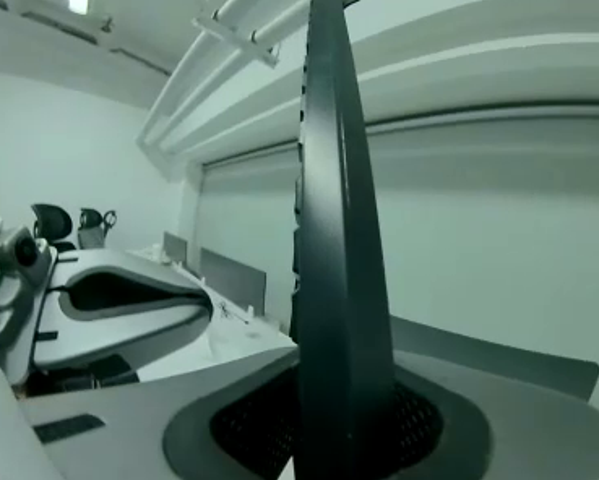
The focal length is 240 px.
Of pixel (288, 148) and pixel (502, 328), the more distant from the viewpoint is pixel (288, 148).
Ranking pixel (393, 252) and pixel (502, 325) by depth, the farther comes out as pixel (393, 252).
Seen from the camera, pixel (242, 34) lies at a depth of 89.3 cm.
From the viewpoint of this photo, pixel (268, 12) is 80.1 cm away.
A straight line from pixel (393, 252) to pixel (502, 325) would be 51.4 cm long.
